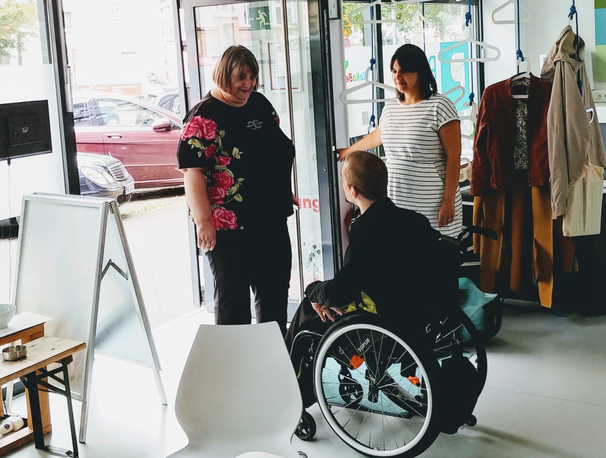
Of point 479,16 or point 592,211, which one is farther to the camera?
point 479,16

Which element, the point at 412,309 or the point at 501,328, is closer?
the point at 412,309

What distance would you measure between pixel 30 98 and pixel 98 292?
0.95 metres

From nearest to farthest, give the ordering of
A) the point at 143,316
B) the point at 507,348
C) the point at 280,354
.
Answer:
the point at 280,354 < the point at 143,316 < the point at 507,348

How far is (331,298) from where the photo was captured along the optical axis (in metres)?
2.17

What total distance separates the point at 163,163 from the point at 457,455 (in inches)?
248

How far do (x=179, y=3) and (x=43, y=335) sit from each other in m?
2.05

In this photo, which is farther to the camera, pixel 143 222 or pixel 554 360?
pixel 143 222

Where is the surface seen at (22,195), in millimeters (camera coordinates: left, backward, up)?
(1185, -2832, 141)

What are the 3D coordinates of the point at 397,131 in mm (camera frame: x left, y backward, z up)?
(-414, -2939, 425)

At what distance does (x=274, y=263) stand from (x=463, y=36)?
3.71 m

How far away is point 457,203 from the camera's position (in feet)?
9.94

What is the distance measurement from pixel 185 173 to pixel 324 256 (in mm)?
1199

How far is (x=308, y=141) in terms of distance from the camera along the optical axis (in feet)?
11.5

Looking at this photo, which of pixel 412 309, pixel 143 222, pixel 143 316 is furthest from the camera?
pixel 143 222

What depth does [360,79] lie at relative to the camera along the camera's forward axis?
16.0 ft

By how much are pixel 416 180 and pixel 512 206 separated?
76 cm

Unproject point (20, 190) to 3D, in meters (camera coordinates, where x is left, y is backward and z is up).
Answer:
(1.22, -2.89, 0.17)

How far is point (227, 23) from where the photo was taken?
3.55 metres

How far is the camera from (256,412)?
1.79m

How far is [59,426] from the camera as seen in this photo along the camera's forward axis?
2652 mm

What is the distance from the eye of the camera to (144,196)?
8.25m

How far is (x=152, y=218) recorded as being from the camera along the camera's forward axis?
7.72 meters
